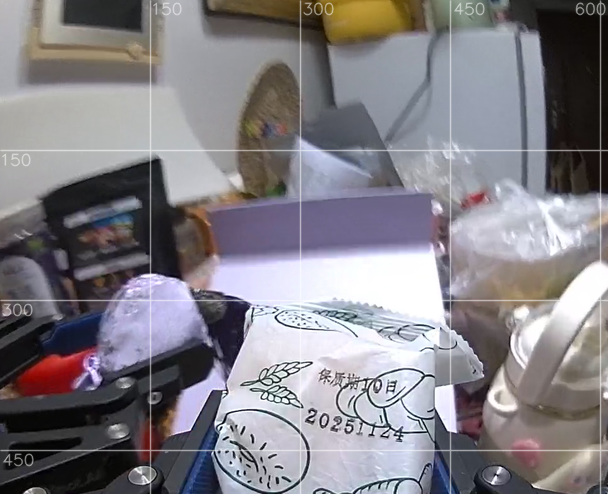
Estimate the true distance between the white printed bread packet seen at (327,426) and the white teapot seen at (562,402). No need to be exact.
about 18 centimetres

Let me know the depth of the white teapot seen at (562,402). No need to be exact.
about 18 centimetres

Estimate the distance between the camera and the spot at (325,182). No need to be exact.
about 47 centimetres

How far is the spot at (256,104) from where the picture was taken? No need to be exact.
about 56 centimetres

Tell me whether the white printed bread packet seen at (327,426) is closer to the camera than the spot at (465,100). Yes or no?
yes

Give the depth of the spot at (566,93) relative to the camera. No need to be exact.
about 266 centimetres

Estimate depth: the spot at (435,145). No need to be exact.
about 61 centimetres

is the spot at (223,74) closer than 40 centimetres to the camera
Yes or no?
no

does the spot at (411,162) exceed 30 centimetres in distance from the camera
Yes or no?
yes

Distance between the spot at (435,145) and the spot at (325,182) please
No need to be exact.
about 26 centimetres

